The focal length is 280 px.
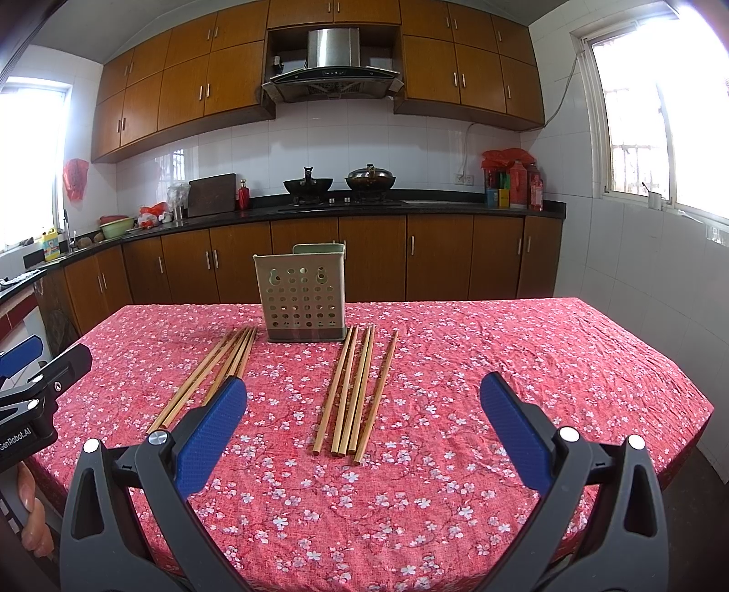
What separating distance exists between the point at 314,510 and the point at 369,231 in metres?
1.438

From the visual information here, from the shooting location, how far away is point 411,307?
0.558 meters

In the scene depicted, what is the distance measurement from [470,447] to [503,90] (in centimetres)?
217.1

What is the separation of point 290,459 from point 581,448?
0.792ft

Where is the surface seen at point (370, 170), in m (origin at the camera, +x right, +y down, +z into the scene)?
(0.038, -0.761, 1.589)

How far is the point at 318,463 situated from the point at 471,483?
0.457 ft

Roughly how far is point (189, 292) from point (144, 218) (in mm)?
864

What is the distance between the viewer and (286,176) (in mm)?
1870

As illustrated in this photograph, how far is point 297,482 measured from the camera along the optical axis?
7.89 inches

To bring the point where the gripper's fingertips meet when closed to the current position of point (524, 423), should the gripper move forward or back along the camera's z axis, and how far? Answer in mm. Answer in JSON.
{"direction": "back", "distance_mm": 58}

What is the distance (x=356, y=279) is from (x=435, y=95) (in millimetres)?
1302

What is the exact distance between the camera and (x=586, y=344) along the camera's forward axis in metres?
0.382

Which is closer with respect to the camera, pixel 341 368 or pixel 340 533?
pixel 340 533

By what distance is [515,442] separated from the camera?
74 millimetres

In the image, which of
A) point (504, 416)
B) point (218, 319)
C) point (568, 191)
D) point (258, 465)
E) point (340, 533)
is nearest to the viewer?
point (504, 416)

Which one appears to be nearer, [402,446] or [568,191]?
[402,446]

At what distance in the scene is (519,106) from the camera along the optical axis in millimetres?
1451

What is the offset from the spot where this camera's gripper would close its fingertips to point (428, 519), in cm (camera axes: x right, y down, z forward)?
(5.0, 13.9, 3.5)

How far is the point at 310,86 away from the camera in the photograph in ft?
4.606

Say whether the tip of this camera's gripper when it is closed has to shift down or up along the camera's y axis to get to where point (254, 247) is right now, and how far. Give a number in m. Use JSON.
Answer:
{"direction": "up", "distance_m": 0.306}

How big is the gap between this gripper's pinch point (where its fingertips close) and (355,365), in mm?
251

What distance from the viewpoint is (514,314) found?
51.5 centimetres

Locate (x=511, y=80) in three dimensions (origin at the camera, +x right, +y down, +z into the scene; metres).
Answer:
(1.073, -1.565, 1.372)

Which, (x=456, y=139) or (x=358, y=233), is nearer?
(x=358, y=233)

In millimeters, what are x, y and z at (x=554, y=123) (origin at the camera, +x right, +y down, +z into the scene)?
(1383, -1253, 1394)

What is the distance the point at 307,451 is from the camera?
0.234 m

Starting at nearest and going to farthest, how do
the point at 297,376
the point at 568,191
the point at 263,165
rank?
the point at 297,376 → the point at 568,191 → the point at 263,165
